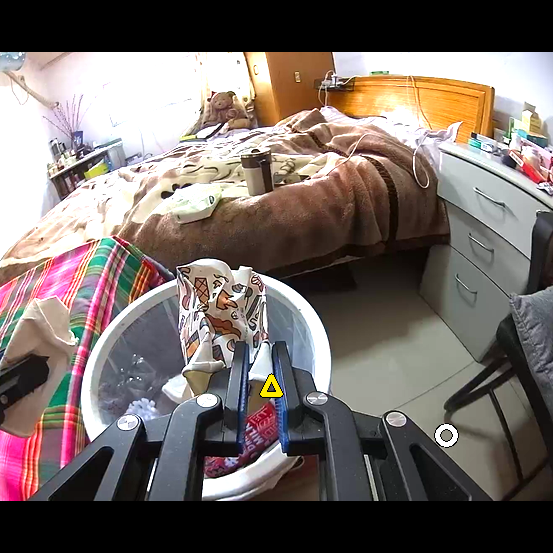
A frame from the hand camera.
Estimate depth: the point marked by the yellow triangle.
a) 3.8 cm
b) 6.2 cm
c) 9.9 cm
c) 9.9 cm
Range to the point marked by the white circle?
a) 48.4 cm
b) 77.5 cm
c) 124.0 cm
a) 48.4 cm
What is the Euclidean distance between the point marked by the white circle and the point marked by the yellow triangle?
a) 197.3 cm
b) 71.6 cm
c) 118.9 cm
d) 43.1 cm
b) 71.6 cm
